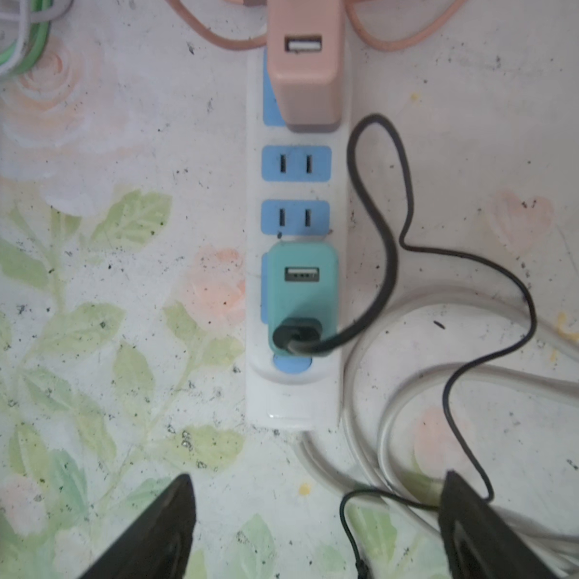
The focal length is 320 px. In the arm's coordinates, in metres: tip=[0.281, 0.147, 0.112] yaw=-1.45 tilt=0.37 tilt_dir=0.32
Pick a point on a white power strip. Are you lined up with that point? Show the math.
White power strip: at (292, 401)
Going straight down, the gripper lands at: (324, 396)
Error right in the picture ≈ -0.015 m
Error up in the picture ≈ -0.003 m
Picture right, in the arm's axes = (cos(yaw), sin(yaw)) = (cos(-1.45), sin(-1.45)) = (0.121, -0.993)
Picture up, in the arm's axes = (-sin(yaw), cos(yaw)) = (0.993, 0.121)
Move = error right * picture right + error up * picture up = -0.015 * (0.121, -0.993) + (-0.003) * (0.993, 0.121) = (-0.005, 0.015) m
Target = tip + move = (0.281, 0.147) + (-0.005, 0.015) = (0.276, 0.162) m
Length of the move = sqrt((-0.005)^2 + 0.015^2) = 0.016 m
Lined up (within 0.02 m)? 0.016 < 0.02, so yes
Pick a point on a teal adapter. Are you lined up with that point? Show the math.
Teal adapter: at (302, 274)
Going straight down, the gripper lands at: (324, 396)
Error right in the picture ≈ -0.006 m
Error up in the picture ≈ 0.058 m
Picture right, in the arm's axes = (cos(yaw), sin(yaw)) = (cos(-1.45), sin(-1.45)) = (0.121, -0.993)
Picture up, in the arm's axes = (-sin(yaw), cos(yaw)) = (0.993, 0.121)
Move = error right * picture right + error up * picture up = -0.006 * (0.121, -0.993) + 0.058 * (0.993, 0.121) = (0.057, 0.013) m
Target = tip + move = (0.281, 0.147) + (0.057, 0.013) = (0.338, 0.160) m
Length of the move = sqrt(0.057^2 + 0.013^2) = 0.058 m
Lined up (within 0.02 m)? 0.058 >= 0.02, so no
